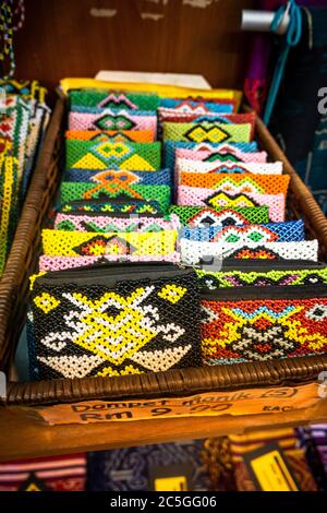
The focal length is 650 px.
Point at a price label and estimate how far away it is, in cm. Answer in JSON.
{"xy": [183, 405], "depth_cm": 43.9}
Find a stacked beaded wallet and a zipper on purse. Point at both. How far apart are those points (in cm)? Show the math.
Stacked beaded wallet: at (113, 320), depth ≈ 43.8 cm
Zipper on purse: at (112, 273), depth ≈ 44.2 cm
Difference across the image ≈ 3.1 cm
Depth difference = 44.2 − 43.8 = 0.4 cm
Total distance = √(difference across the image² + depth difference²) = √(3.1² + 0.4²) = 3.1 cm
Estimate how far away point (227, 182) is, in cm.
55.3
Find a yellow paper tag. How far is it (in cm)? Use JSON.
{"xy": [273, 473], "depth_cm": 59.1}
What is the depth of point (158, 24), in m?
0.688
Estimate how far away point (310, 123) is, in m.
0.699
